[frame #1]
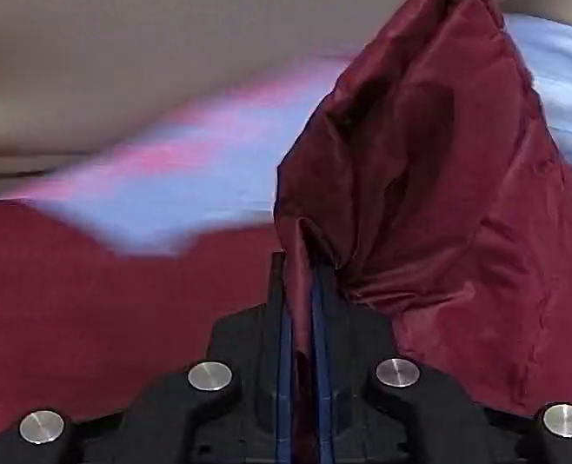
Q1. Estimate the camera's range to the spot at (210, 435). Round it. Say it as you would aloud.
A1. Eight centimetres

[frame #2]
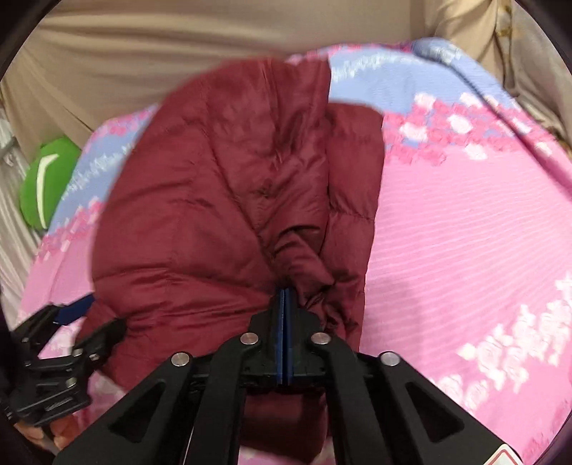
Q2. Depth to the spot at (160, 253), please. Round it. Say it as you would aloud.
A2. Twelve centimetres

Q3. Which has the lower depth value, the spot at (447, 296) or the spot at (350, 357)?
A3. The spot at (350, 357)

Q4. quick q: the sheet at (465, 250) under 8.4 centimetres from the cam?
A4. No

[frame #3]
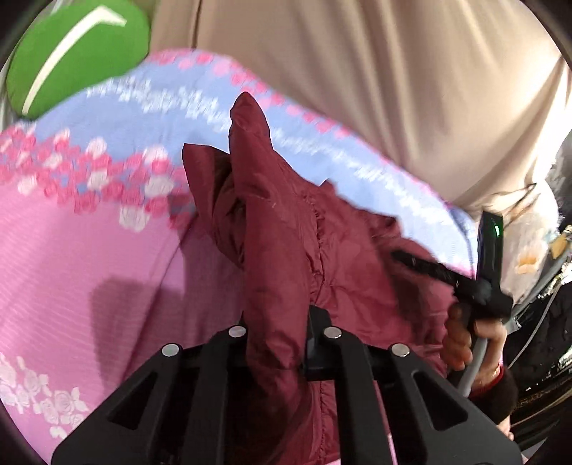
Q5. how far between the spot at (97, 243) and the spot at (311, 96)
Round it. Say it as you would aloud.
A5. Fifty-two centimetres

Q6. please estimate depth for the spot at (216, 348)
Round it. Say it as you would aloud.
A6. Seven centimetres

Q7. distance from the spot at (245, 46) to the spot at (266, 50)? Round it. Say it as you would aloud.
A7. Five centimetres

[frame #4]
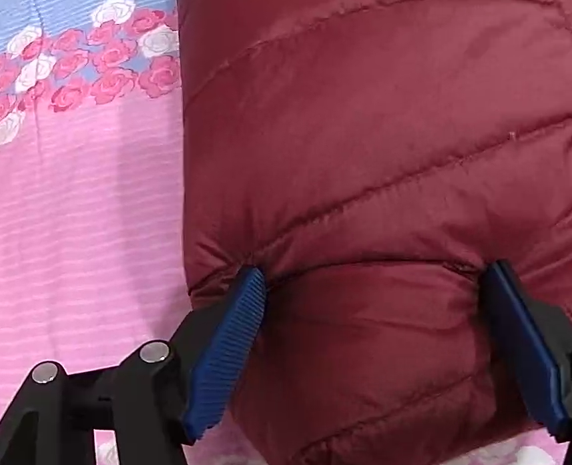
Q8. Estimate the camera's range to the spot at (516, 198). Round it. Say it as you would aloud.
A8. Eleven centimetres

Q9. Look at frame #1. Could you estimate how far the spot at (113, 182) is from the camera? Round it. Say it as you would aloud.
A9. Thirty-six centimetres

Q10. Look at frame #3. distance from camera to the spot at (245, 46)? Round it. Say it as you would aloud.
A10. Thirty-seven centimetres

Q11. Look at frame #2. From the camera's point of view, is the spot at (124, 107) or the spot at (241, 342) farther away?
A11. The spot at (124, 107)

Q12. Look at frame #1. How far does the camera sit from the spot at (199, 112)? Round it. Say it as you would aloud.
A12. Thirty-eight centimetres

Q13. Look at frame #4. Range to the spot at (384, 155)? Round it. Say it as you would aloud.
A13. Eleven centimetres

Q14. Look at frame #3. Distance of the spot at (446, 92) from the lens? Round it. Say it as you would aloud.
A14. Thirty-five centimetres

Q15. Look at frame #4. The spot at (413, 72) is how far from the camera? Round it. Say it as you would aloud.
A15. Eleven centimetres

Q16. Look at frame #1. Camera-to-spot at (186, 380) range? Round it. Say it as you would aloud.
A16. Eight centimetres

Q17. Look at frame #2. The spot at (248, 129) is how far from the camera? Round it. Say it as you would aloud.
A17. Fifteen centimetres

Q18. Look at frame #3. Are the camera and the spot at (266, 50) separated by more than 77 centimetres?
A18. No

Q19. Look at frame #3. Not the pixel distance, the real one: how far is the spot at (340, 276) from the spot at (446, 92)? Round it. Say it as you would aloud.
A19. Fifty-five centimetres

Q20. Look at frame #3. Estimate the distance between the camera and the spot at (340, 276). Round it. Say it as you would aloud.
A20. Twenty-five centimetres

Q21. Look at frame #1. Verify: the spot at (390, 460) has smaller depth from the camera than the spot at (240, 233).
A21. Yes

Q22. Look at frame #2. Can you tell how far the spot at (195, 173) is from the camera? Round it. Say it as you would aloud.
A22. Fourteen centimetres

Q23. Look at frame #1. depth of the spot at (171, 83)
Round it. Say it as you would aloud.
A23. Thirty-eight centimetres

